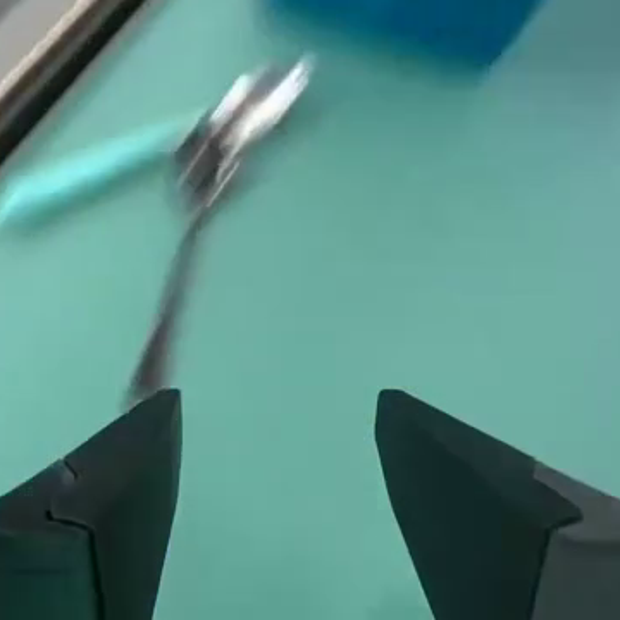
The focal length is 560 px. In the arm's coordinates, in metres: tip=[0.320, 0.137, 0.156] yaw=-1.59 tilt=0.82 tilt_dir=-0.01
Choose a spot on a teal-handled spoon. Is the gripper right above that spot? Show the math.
Teal-handled spoon: pixel (88, 173)
Where the gripper would land: (260, 518)
Error right in the image ≈ -0.094 m
Error up in the image ≈ 0.185 m
Image right, in the arm's axes = (cos(yaw), sin(yaw)) = (cos(-1.59), sin(-1.59)) = (-0.019, -1.000)
Image up, in the arm's axes = (-sin(yaw), cos(yaw)) = (1.000, -0.019)
Move = error right × image right + error up × image up = -0.094 × (-0.019, -1.000) + 0.185 × (1.000, -0.019) = (0.187, 0.090) m
Goal = tip + move = (0.320, 0.137) + (0.187, 0.090) = (0.507, 0.227) m
Length of the move = √(0.187² + 0.090²) = 0.208 m
Lined up (within 0.02 m)? 0.208 ≥ 0.02, so no
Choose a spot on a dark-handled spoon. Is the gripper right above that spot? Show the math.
Dark-handled spoon: pixel (174, 295)
Where the gripper would land: (260, 518)
Error right in the image ≈ -0.042 m
Error up in the image ≈ 0.114 m
Image right, in the arm's axes = (cos(yaw), sin(yaw)) = (cos(-1.59), sin(-1.59)) = (-0.019, -1.000)
Image up, in the arm's axes = (-sin(yaw), cos(yaw)) = (1.000, -0.019)
Move = error right × image right + error up × image up = -0.042 × (-0.019, -1.000) + 0.114 × (1.000, -0.019) = (0.115, 0.040) m
Goal = tip + move = (0.320, 0.137) + (0.115, 0.040) = (0.435, 0.177) m
Length of the move = √(0.115² + 0.040²) = 0.122 m
Lined up (within 0.02 m)? 0.122 ≥ 0.02, so no
